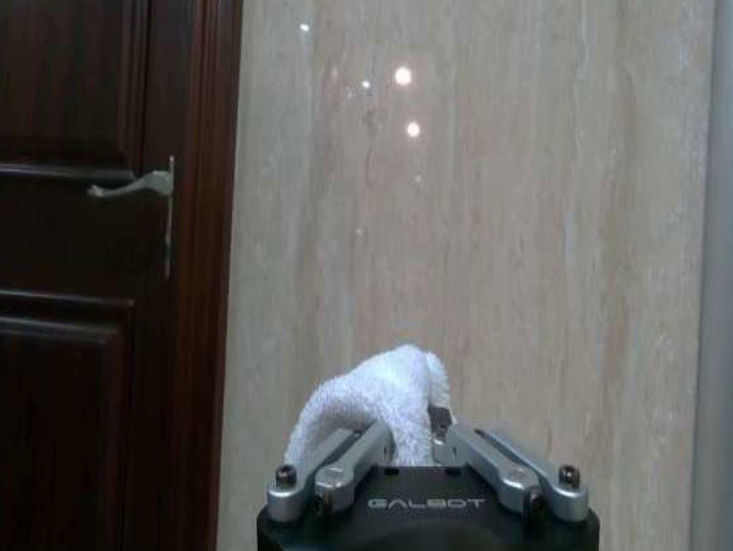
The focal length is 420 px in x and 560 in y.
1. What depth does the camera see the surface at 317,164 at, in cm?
48 cm
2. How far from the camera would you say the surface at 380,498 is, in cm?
13 cm
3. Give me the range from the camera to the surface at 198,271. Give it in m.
0.47 m
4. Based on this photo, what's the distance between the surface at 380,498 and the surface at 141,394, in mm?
578 mm
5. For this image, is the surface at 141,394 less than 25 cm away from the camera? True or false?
false
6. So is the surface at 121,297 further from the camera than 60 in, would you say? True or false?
false
